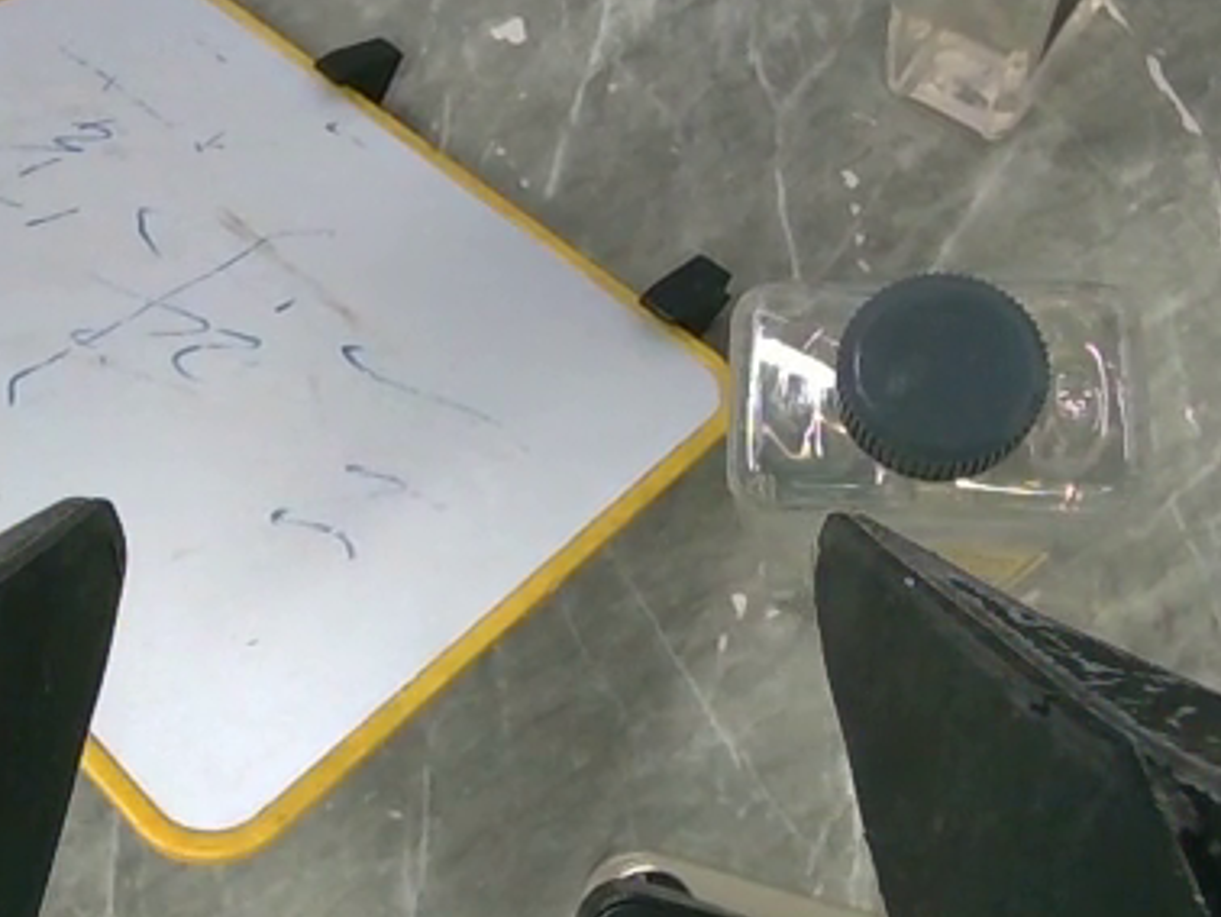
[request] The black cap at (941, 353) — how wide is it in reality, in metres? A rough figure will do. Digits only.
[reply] 0.03
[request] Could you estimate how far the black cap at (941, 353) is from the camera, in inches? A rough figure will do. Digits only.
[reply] 9
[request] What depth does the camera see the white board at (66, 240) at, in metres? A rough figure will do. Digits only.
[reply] 0.38
